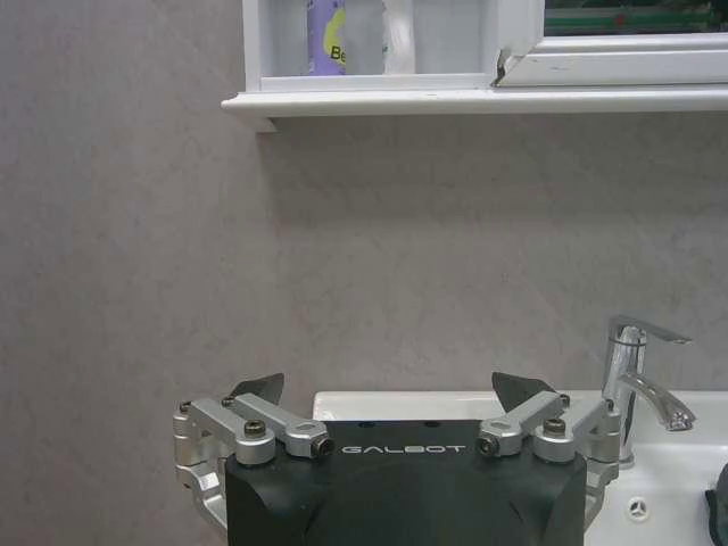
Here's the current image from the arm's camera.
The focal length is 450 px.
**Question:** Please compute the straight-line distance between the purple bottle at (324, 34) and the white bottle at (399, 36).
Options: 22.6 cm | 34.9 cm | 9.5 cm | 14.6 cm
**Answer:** 9.5 cm

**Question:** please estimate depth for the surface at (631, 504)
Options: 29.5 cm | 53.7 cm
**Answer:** 53.7 cm

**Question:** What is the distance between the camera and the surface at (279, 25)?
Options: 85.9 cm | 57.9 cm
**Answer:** 57.9 cm

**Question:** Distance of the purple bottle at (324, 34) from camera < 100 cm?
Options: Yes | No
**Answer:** Yes

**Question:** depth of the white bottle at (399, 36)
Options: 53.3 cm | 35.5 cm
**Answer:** 53.3 cm

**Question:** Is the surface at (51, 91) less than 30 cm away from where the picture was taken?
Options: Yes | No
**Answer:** No

